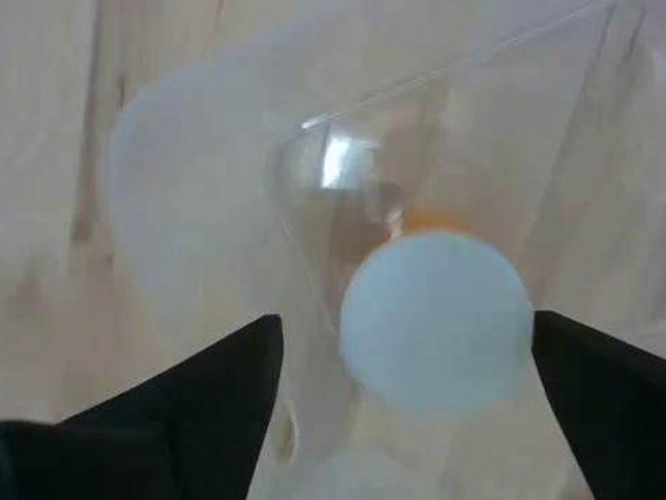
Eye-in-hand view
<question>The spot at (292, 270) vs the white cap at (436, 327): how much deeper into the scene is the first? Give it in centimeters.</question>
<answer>About 8.2 cm.</answer>
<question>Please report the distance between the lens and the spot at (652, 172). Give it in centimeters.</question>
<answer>About 14.9 cm.</answer>
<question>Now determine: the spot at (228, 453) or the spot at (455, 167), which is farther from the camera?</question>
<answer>The spot at (455, 167).</answer>
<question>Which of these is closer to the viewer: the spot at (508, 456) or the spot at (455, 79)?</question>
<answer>The spot at (455, 79).</answer>
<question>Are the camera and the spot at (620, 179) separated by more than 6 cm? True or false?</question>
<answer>True.</answer>
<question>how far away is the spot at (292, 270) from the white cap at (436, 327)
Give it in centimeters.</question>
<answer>About 9.0 cm.</answer>
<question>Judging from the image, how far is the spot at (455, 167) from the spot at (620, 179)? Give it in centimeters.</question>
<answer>About 5.8 cm.</answer>
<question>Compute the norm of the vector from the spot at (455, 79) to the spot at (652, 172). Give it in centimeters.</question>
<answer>About 7.7 cm.</answer>
